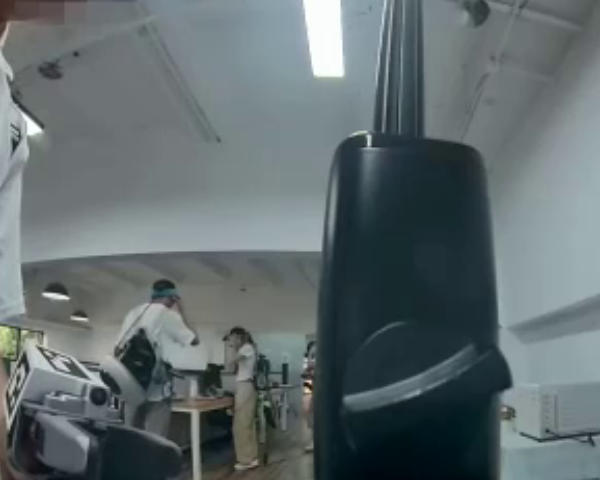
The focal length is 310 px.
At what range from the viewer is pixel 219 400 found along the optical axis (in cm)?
301.5

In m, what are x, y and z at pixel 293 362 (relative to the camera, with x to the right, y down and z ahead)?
(-0.173, 1.944, 4.933)

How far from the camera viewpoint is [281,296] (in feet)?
17.596

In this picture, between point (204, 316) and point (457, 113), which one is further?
point (204, 316)

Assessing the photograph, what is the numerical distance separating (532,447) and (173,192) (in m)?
4.072

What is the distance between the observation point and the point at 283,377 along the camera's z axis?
4868mm

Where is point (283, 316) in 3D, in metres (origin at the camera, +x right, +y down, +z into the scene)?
(-0.305, 1.244, 5.232)

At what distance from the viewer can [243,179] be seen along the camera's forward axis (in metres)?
3.708

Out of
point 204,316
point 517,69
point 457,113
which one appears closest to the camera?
point 517,69

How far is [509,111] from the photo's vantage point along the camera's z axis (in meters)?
2.317

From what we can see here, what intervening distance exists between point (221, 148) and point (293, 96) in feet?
3.902

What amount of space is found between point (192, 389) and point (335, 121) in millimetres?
3140

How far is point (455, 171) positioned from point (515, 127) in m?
3.169

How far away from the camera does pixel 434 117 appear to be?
2.951 metres

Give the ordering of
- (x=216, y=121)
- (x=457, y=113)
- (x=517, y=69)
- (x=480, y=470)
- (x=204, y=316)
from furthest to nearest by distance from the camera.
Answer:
(x=204, y=316), (x=216, y=121), (x=457, y=113), (x=517, y=69), (x=480, y=470)

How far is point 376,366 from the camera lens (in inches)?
2.67

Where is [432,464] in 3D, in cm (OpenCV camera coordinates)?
(2.9, 5.3, 5.7)

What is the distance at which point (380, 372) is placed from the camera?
67 millimetres

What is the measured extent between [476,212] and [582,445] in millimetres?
1645

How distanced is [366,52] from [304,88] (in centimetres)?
70.5

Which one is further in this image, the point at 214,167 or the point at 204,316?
the point at 204,316

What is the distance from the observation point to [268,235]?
3.415m
